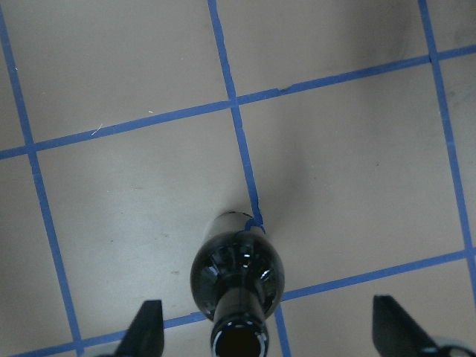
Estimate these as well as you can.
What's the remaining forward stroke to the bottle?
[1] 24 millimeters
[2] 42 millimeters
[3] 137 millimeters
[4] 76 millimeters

4

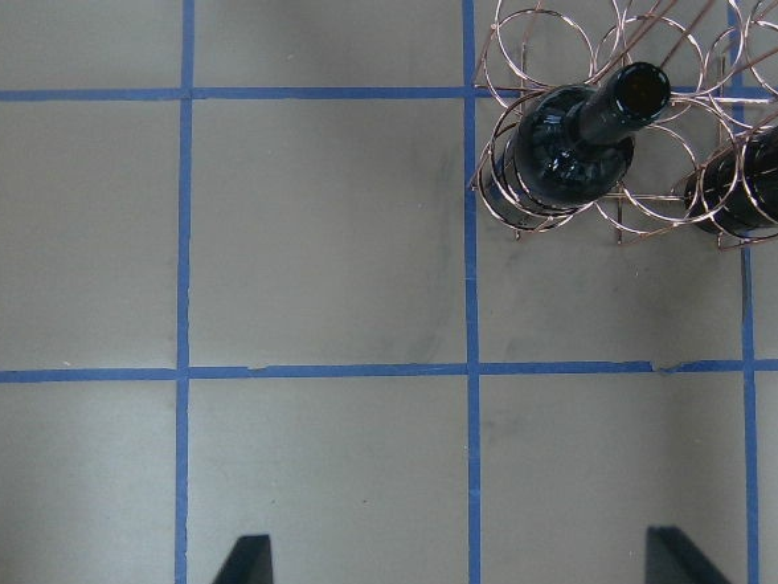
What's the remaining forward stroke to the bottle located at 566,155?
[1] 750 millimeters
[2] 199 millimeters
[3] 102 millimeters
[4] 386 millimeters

2

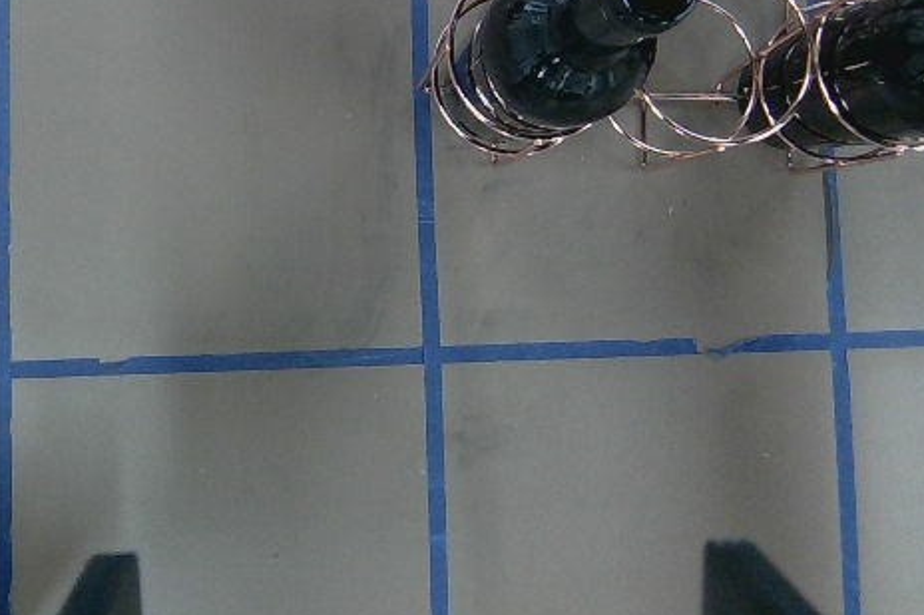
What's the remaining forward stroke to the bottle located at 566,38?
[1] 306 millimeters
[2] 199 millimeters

2

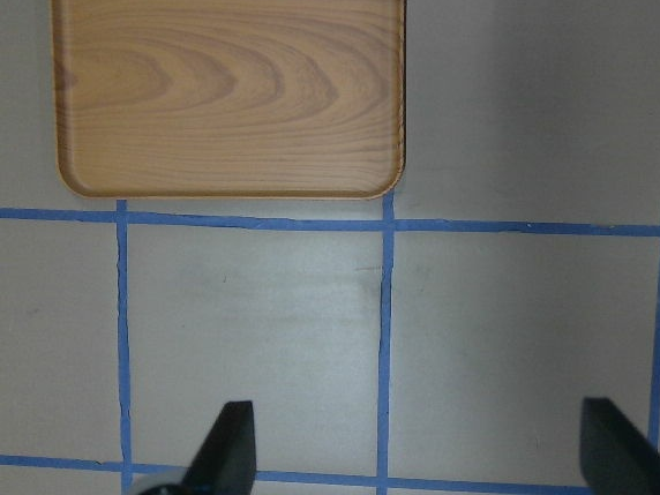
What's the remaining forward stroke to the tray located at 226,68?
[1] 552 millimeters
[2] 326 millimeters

2

